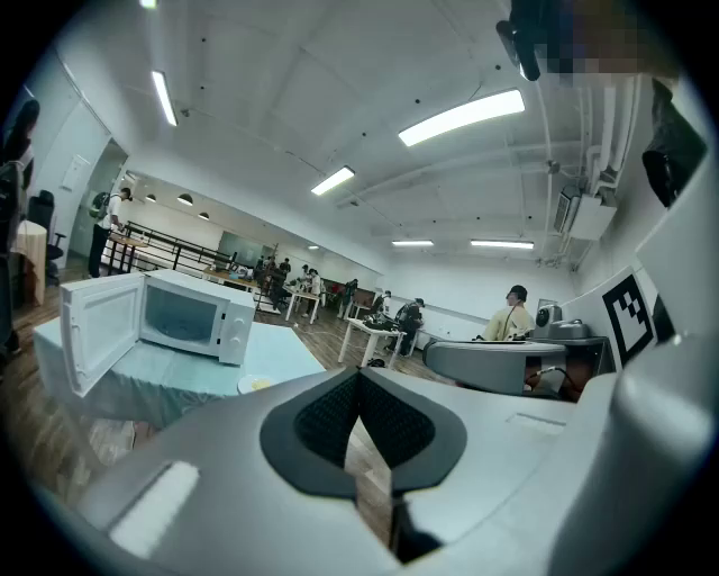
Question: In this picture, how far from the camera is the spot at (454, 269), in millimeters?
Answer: 4547

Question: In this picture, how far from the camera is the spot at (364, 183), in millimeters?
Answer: 3368

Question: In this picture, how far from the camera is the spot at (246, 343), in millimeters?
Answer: 541

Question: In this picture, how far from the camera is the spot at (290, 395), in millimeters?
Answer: 68

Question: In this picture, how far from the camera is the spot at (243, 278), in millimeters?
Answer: 2783

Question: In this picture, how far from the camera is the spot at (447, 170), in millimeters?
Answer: 2271

